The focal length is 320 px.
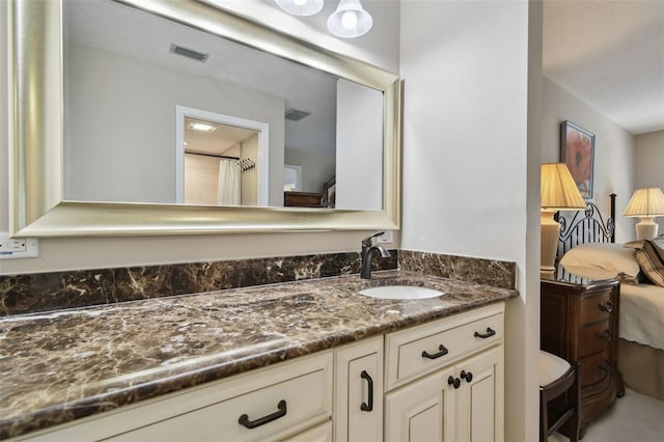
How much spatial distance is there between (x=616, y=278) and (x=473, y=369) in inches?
76.5

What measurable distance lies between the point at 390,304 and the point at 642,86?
147 inches

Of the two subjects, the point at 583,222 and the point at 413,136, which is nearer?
the point at 413,136

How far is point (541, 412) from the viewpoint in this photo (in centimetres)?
138

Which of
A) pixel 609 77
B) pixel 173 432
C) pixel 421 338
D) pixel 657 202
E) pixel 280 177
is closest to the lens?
pixel 173 432

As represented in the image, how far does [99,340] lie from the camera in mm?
732

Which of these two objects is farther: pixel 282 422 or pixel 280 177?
pixel 280 177

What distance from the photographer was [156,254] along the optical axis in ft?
3.67

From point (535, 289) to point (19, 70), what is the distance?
6.33 feet

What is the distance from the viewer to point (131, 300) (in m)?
1.05

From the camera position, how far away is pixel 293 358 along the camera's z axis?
0.72 metres

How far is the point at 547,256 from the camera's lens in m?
2.03

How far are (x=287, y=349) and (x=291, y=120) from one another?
109cm

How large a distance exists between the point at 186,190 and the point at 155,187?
10 centimetres

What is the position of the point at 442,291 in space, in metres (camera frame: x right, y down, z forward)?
(0.46, 0.29, 1.32)

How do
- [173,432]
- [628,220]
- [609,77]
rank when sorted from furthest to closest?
[628,220] > [609,77] > [173,432]

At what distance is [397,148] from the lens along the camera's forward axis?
1771 millimetres

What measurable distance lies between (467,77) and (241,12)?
1030 millimetres

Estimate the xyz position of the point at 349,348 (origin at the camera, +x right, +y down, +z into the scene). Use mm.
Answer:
(45, 331, 823)

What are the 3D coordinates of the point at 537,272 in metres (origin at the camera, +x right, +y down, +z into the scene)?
(0.87, 0.22, 1.33)

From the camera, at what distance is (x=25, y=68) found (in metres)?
0.91

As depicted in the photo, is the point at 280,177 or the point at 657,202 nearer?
the point at 280,177

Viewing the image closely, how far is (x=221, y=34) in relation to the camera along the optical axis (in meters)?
1.25
